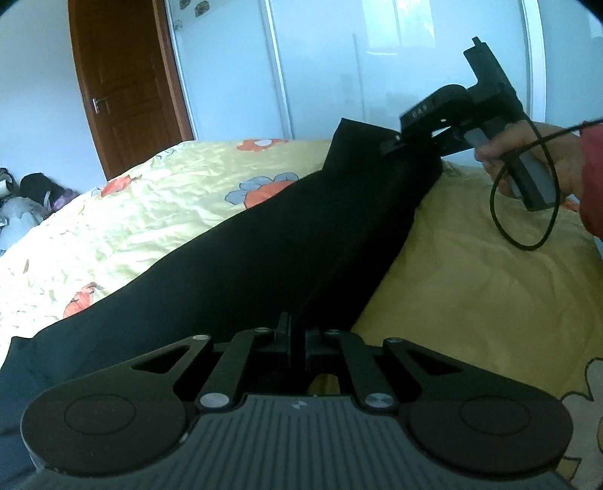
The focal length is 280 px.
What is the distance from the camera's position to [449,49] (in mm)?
420

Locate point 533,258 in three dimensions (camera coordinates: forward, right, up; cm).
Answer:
(15.4, 17.4, -0.4)

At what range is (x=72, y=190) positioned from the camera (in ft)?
5.436

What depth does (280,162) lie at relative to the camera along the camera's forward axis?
0.378 m

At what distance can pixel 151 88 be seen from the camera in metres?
1.905

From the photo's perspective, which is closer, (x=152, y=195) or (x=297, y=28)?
(x=152, y=195)

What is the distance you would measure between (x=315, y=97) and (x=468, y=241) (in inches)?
27.90

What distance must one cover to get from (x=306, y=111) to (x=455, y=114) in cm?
67.4

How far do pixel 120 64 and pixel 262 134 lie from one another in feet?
6.172

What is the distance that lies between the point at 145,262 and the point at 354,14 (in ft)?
2.345

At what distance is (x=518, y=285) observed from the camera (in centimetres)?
13.9

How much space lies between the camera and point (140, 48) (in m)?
1.655

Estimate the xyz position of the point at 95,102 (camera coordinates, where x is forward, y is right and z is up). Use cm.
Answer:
(158.3, -165.0, 121.7)

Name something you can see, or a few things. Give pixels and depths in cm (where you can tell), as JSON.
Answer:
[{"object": "brown wooden door", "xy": [127, 78], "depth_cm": 170.8}, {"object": "yellow flowered bed cover", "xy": [470, 286], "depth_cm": 15.0}, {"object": "black cable", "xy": [527, 247]}]

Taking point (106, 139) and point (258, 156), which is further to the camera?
point (106, 139)

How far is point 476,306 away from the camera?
0.136 m

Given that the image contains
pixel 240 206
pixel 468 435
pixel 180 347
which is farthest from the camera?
pixel 240 206

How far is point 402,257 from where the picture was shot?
0.606 ft
